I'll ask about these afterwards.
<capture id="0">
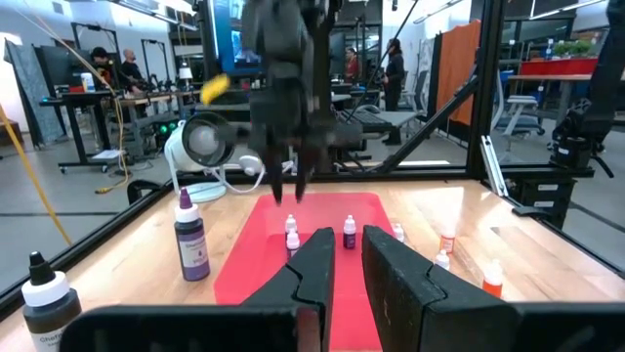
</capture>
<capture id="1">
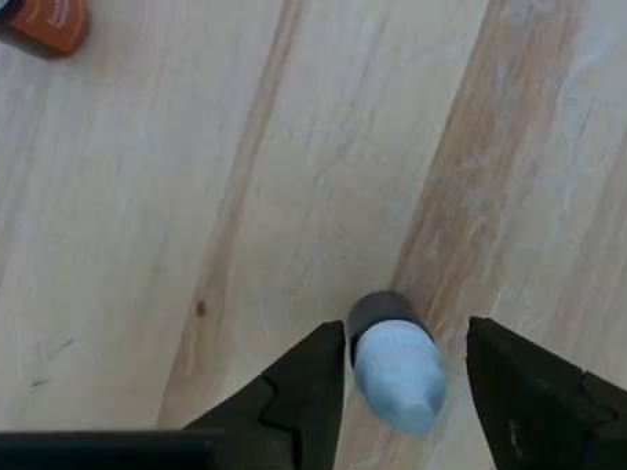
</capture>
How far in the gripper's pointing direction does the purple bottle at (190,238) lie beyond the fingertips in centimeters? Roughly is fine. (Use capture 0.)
24 cm
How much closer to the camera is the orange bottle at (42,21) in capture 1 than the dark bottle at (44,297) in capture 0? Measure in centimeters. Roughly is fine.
16 cm
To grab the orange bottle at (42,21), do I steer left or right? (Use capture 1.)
left
